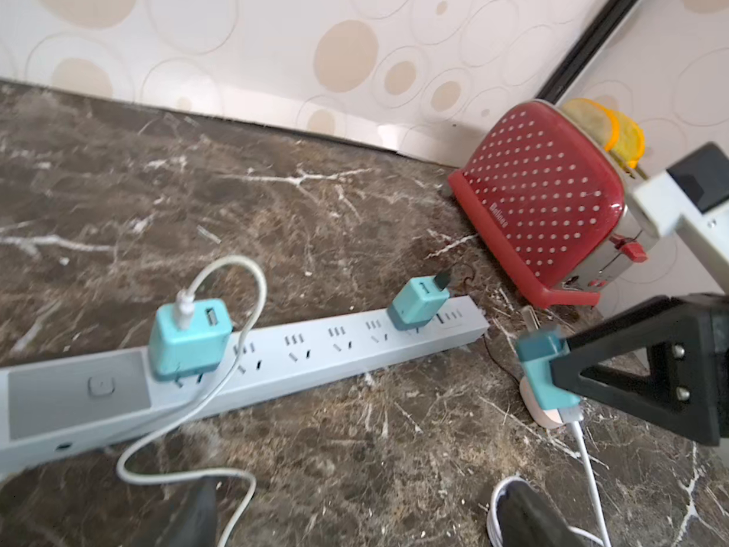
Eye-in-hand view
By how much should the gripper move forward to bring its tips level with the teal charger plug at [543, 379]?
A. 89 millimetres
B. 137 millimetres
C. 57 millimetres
B

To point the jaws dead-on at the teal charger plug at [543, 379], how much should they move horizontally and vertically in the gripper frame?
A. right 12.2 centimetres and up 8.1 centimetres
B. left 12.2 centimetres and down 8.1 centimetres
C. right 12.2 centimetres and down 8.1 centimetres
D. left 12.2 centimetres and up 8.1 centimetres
C

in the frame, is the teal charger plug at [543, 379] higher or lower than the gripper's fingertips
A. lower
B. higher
B

